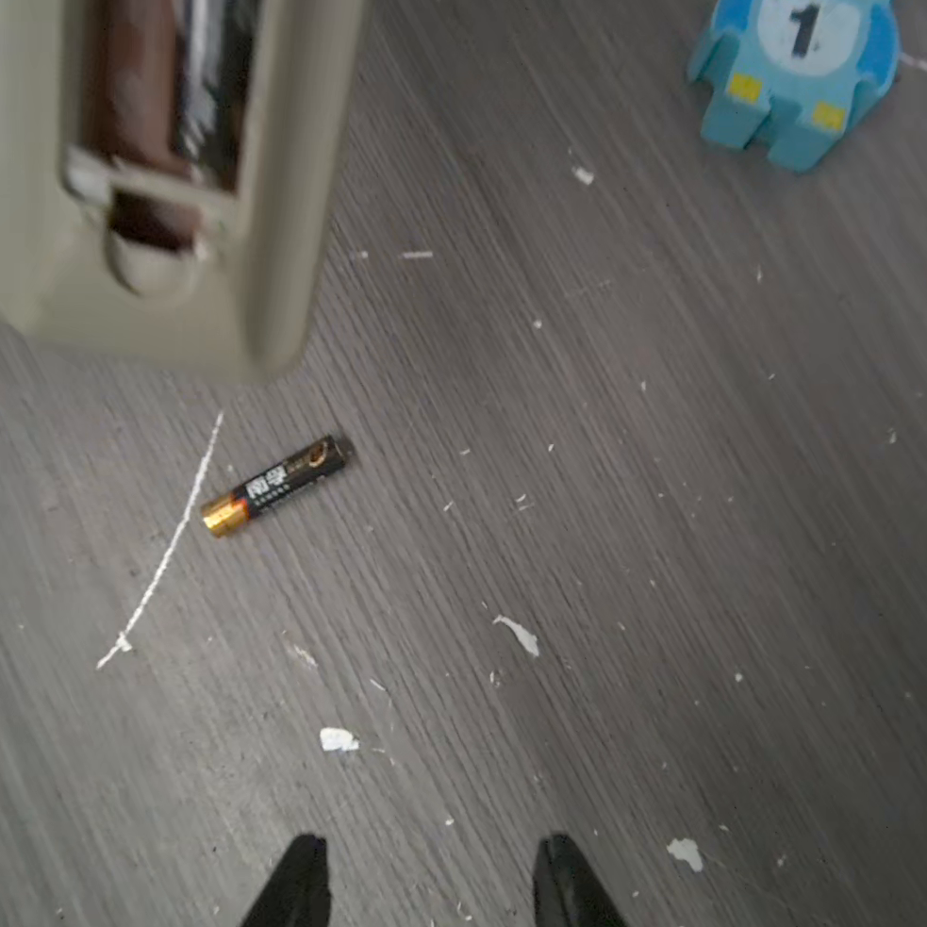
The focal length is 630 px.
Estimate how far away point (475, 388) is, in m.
0.194
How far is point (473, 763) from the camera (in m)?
0.185
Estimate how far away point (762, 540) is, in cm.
19.1
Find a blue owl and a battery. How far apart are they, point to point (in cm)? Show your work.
Blue owl: at (794, 58), depth ≈ 18.3 cm
Battery: at (322, 459), depth ≈ 18.7 cm
Gap in the image plane ≈ 17.5 cm
Depth gap = 18.7 − 18.3 = 0.4 cm
Total distance = √(gap in the image plane² + depth gap²) = √(17.5² + 0.4²) = 17.5 cm
